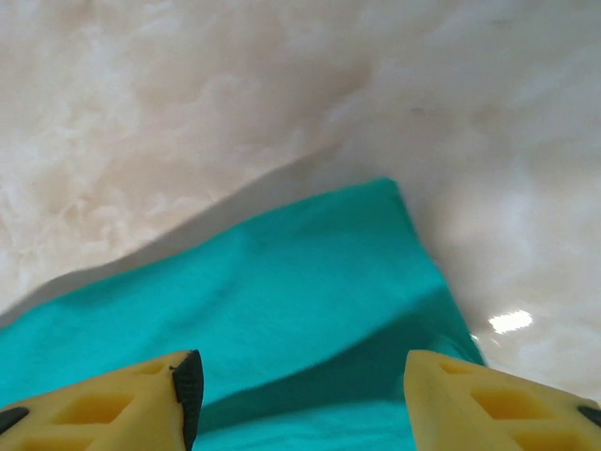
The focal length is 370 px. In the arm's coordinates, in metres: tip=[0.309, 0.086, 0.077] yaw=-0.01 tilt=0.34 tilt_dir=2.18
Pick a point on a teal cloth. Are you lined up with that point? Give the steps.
Teal cloth: at (303, 305)
Going straight down, the gripper lands at: (332, 289)
Gap right in the picture ≈ -0.012 m
Gap up in the picture ≈ -0.008 m
Picture right, in the arm's axes = (cos(yaw), sin(yaw)) = (cos(-0.01), sin(-0.01)) = (1.000, -0.010)
Picture up, in the arm's axes = (-sin(yaw), cos(yaw)) = (0.010, 1.000)
Move = gap right · picture right + gap up · picture up = -0.012 · (1.000, -0.010) + (-0.008) · (0.010, 1.000) = (-0.012, -0.008) m
New position = tip + move = (0.309, 0.086) + (-0.012, -0.008) = (0.297, 0.078) m
Length of the move = √((-0.012)² + (-0.008)²) = 0.014 m
Lined up (within 0.02 m)? 0.014 < 0.02, so yes
